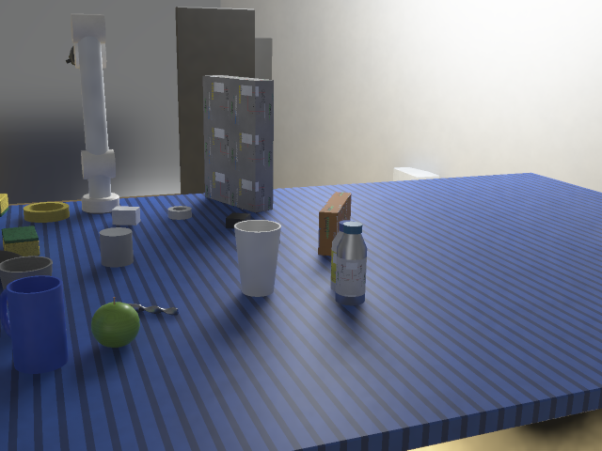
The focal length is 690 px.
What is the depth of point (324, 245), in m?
1.344
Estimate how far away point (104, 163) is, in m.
1.606
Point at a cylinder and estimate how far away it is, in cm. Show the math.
Position in the image: (116, 247)
Opposite edges: (115, 227), (117, 266)
Span in the image = √((117 − 115)² + (266 − 227)²) = 39 px
Real span ≈ 7.2 cm
Distance from the camera = focal length × real span / span in the image = 690 × 7.2 / 39 = 127.4 cm
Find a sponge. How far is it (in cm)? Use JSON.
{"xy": [21, 241], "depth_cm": 129.3}
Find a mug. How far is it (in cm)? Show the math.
Position in the image: (36, 323)
Opposite edges: (29, 276), (37, 373)
Span in the image = √((37 − 29)² + (373 − 276)²) = 97 px
Real span ≈ 12.5 cm
Distance from the camera = focal length × real span / span in the image = 690 × 12.5 / 97 = 88.9 cm
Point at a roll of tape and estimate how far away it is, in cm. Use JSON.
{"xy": [46, 216], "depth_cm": 154.2}
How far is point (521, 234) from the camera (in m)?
1.521
